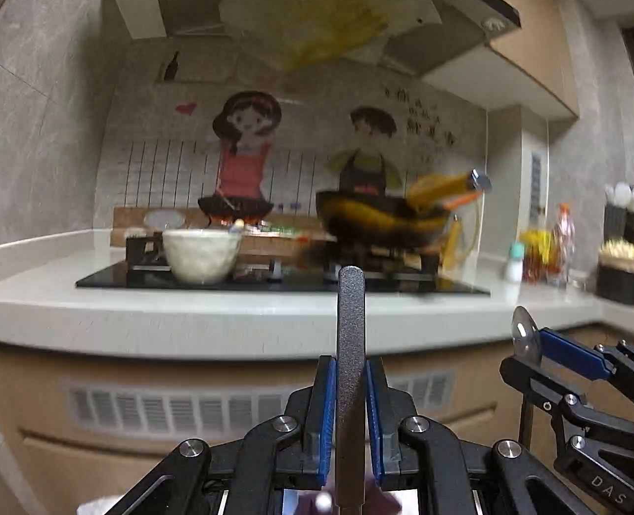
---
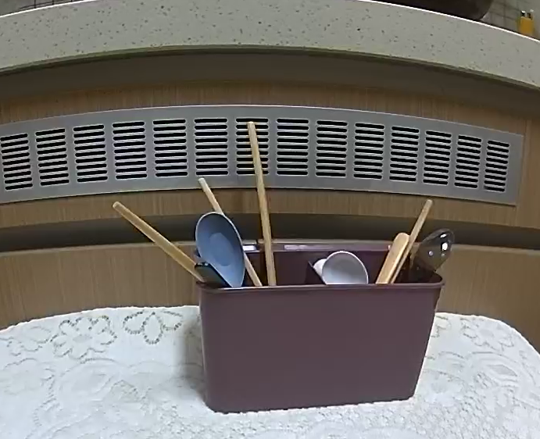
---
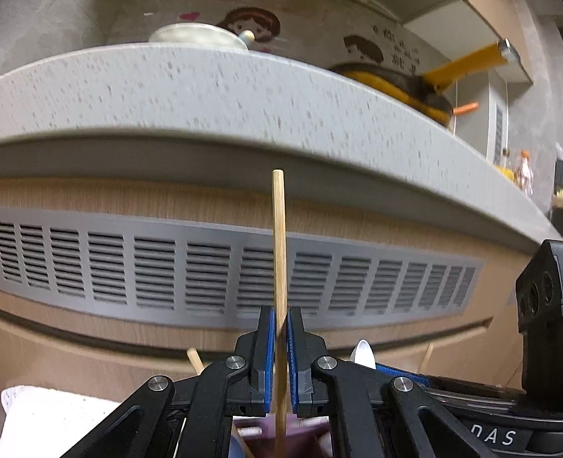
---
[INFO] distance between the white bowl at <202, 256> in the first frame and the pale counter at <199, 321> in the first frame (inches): 4.2
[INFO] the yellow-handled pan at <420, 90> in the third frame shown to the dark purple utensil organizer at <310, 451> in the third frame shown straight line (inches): 19.4
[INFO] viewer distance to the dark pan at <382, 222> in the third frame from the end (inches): 21.5
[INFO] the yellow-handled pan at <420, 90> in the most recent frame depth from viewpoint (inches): 12.9
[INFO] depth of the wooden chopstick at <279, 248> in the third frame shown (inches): 4.5
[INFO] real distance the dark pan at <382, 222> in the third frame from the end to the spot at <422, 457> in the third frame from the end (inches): 20.0
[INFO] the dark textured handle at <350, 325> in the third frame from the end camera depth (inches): 4.7
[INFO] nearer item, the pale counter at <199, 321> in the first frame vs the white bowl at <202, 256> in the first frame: pale counter
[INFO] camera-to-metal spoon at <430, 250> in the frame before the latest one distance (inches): 14.8
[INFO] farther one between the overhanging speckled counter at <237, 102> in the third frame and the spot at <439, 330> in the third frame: spot at <439, 330> in the third frame
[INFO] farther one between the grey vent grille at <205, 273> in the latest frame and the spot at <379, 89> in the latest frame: spot at <379, 89> in the latest frame
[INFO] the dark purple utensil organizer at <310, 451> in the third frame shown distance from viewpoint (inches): 4.9
